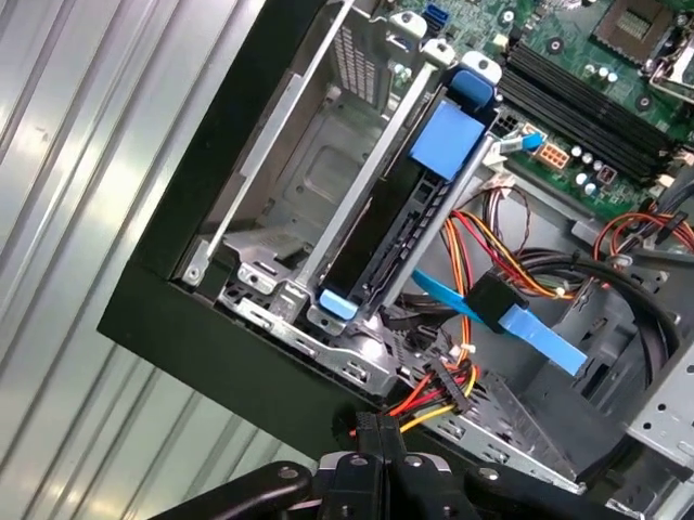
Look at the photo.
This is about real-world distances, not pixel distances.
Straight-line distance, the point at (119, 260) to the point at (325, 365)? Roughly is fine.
Roughly 26 centimeters.
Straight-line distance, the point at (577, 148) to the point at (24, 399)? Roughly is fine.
Roughly 50 centimeters.
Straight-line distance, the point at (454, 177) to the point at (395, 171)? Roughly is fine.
Roughly 3 centimeters.
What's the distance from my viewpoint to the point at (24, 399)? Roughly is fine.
Roughly 38 centimeters.
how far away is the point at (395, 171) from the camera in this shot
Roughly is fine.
Roughly 18 centimeters.
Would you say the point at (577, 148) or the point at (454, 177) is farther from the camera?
The point at (577, 148).
